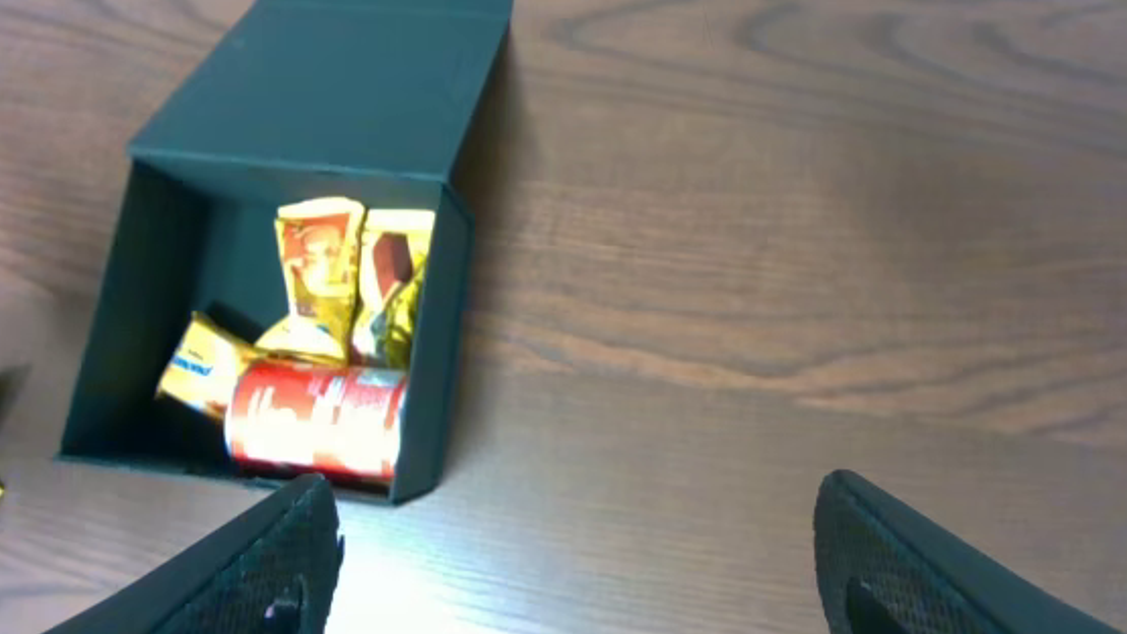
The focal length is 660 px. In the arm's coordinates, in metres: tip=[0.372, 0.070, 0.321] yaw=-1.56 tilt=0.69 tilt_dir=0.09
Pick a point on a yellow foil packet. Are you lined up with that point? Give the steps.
Yellow foil packet: at (214, 356)
Where the gripper would land if lowered straight down: (603, 472)
Error right in the picture ~ -0.248 m
Error up in the picture ~ 0.071 m
Picture right, in the arm's axes = (cos(yaw), sin(yaw)) = (cos(-1.56), sin(-1.56)) = (0.011, -1.000)
Picture up, in the arm's axes = (-sin(yaw), cos(yaw)) = (1.000, 0.011)
Move = error right * picture right + error up * picture up = -0.248 * (0.011, -1.000) + 0.071 * (1.000, 0.011) = (0.068, 0.249) m
Target = tip + move = (0.372, 0.070) + (0.068, 0.249) = (0.440, 0.319) m
Distance to move = sqrt(0.068**2 + 0.249**2) = 0.258 m
Lined up (within 0.02 m)? 0.258 >= 0.02, so no
